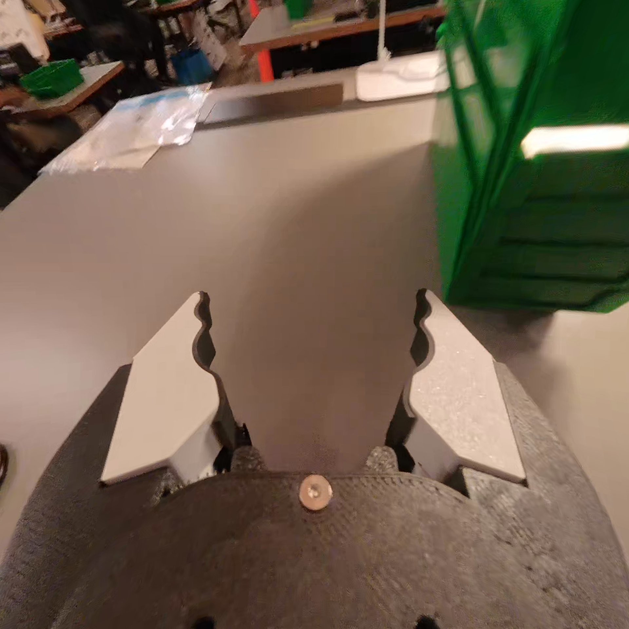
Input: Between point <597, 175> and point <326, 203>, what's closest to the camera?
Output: point <597, 175>
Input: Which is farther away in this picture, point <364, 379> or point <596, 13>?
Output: point <364, 379>
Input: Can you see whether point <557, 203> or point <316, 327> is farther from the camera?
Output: point <316, 327>
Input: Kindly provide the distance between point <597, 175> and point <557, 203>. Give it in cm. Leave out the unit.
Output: 1.3
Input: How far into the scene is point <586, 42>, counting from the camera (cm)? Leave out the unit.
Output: 9.7
